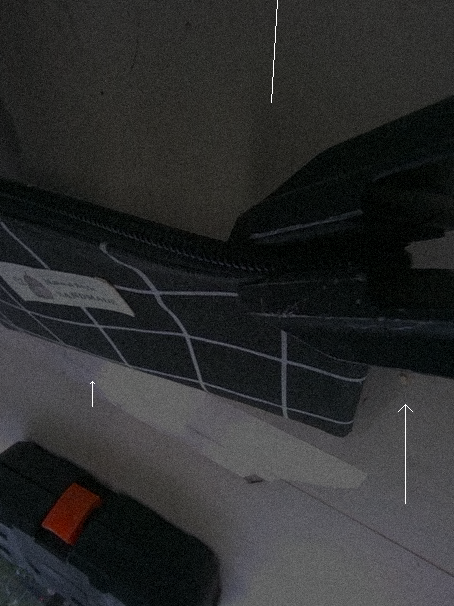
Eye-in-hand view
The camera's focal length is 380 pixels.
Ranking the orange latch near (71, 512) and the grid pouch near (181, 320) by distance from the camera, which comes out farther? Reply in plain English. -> Between the grid pouch near (181, 320) and the orange latch near (71, 512), the one that lies farther from the camera is the orange latch.
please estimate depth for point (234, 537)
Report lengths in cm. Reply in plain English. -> The camera is separated from point (234, 537) by 26 centimetres.
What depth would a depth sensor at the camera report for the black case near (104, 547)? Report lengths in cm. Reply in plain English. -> The black case near (104, 547) appears at a camera distance of 27 centimetres.
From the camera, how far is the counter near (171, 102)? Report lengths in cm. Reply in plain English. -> The camera is separated from the counter near (171, 102) by 12 centimetres.
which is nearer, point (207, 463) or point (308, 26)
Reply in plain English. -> Between point (207, 463) and point (308, 26), the one more in the foreground is point (308, 26).
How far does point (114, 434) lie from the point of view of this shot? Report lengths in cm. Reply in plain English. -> From the lens, point (114, 434) is about 27 centimetres away.
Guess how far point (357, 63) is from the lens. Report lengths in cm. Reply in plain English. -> In camera coordinates, point (357, 63) has a depth of 9 centimetres.
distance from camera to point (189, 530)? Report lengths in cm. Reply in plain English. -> From where the picture was taken, point (189, 530) is about 29 centimetres away.
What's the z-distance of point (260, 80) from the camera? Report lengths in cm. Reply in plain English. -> From where the picture was taken, point (260, 80) is about 11 centimetres away.
